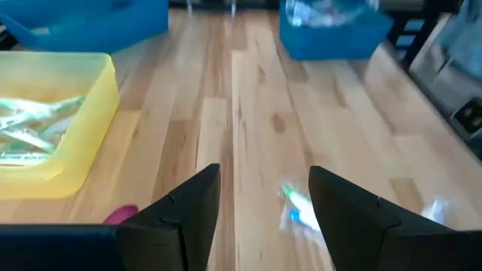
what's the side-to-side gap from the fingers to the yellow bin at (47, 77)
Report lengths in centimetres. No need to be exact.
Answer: left 29
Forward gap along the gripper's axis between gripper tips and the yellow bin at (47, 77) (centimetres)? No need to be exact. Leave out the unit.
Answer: 25
